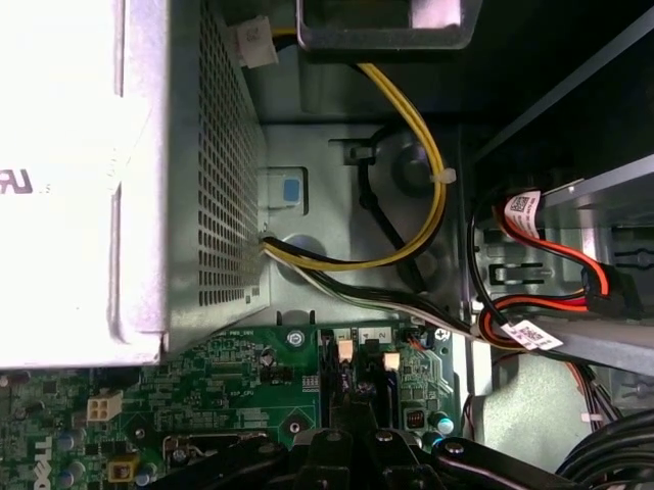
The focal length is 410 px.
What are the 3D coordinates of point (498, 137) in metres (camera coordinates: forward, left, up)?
(0.188, -0.080, 0.053)

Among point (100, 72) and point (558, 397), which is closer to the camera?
point (100, 72)

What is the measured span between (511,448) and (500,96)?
0.597 ft

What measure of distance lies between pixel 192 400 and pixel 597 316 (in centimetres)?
17.8

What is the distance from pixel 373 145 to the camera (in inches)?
8.72

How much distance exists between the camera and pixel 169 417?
19.7 cm

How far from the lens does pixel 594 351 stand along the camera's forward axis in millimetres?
117

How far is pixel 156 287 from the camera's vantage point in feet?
0.206

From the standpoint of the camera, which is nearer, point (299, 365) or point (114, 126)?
point (114, 126)

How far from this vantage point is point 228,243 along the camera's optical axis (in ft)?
0.375

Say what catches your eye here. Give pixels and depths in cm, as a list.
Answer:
- white slot latches [346, 350]: 19.5 cm
- power supply box [124, 174]: 6.4 cm

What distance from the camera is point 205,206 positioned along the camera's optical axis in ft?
0.294

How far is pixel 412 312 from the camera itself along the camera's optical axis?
0.199 meters

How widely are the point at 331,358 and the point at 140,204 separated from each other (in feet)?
0.504

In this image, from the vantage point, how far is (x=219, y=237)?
0.337 ft

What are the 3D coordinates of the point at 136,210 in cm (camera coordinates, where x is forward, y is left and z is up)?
(6.3, 3.0, 0.6)

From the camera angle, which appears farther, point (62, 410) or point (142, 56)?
point (62, 410)

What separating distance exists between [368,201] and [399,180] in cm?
2.1
